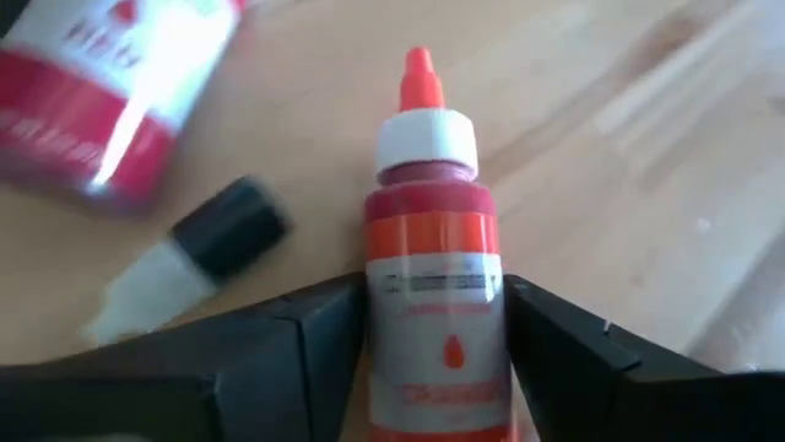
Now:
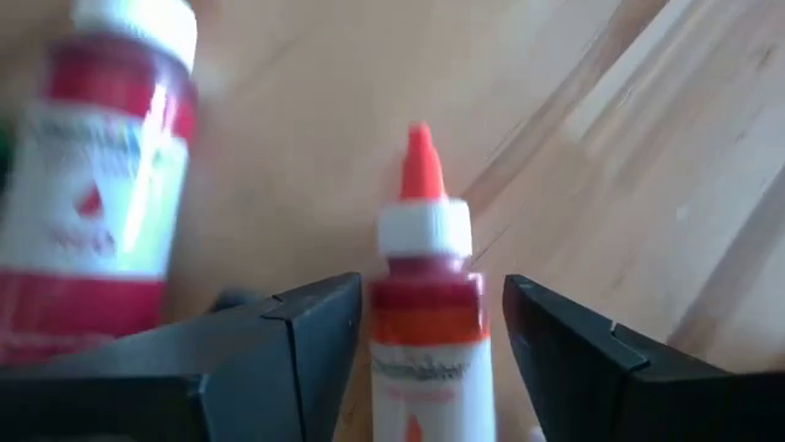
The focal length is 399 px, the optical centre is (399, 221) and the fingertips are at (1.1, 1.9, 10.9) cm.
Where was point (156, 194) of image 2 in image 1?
[194, 42]
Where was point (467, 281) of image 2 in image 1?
[479, 188]
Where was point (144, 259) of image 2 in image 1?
[165, 103]
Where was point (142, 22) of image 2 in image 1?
out of view
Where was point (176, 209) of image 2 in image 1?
[205, 80]
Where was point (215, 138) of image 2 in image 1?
[253, 44]
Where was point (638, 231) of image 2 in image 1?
[658, 234]
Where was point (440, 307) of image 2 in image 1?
[451, 211]
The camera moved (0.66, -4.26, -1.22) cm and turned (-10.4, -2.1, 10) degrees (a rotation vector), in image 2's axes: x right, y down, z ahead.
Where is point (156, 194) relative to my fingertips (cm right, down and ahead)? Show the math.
Same point in image 1: (194, 42)
Lens distortion: small
Corrected for the turn = (194, 42) rotated by (10.4, 2.1, -10) degrees = (157, -6)
Parallax in y = -6 - 194 = -200 px
Pixels from centre = -6 - 221 = -227 px
Depth = (focal length × move down - pixels from centre × move ahead) / parallax = (399 × (-4.26) - (-227) × (-1.22)) / (-200) = (-1699.74 - 276.94) / (-200) = -1976.68 / (-200) = 9.9 cm
Right of the camera = (x - centre x) × depth / focal length = (156 - 399) × 9.9 / 399 = -6.0 cm
Down from the camera = (y - centre y) × depth / focal length = (194 - 221) × 9.9 / 399 = -0.7 cm
From the fingertips = (right, down, depth) - fingertips = (-6.0, -0.7, 9.9) - (1.1, 1.9, 10.9) = (-7.1, -2.6, -1.0) cm
Would the fingertips close on that exact spot? no
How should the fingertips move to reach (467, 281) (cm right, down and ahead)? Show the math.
Same point in image 1: (479, 188)
Lens distortion: small
Corrected for the turn = (479, 188) rotated by (10.4, 2.1, -10) degrees = (484, 97)
Parallax in y = 97 - 281 = -184 px
Pixels from centre = 97 - 221 = -124 px
Depth = (focal length × move down - pixels from centre × move ahead) / parallax = (399 × (-4.26) - (-124) × (-1.22)) / (-184) = (-1699.74 - 151.28) / (-184) = -1851.02 / (-184) = 10.1 cm
Right of the camera = (x - centre x) × depth / focal length = (467 - 399) × 10.1 / 399 = 1.7 cm
Down from the camera = (y - centre y) × depth / focal length = (281 - 221) × 10.1 / 399 = 1.5 cm
From the fingertips = (right, down, depth) - fingertips = (1.7, 1.5, 10.1) - (1.1, 1.9, 10.9) = (0.6, -0.4, -0.8) cm
Would the fingertips close on that exact spot? yes
